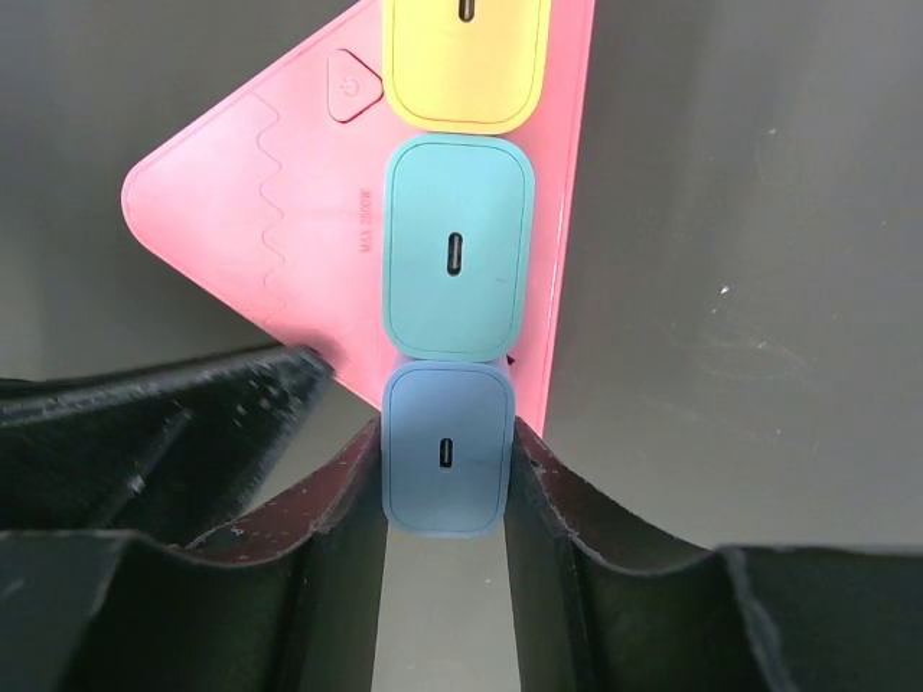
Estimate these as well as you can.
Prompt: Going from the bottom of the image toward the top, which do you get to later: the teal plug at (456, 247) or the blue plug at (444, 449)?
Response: The teal plug.

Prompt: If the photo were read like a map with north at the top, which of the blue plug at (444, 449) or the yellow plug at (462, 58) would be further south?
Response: The blue plug.

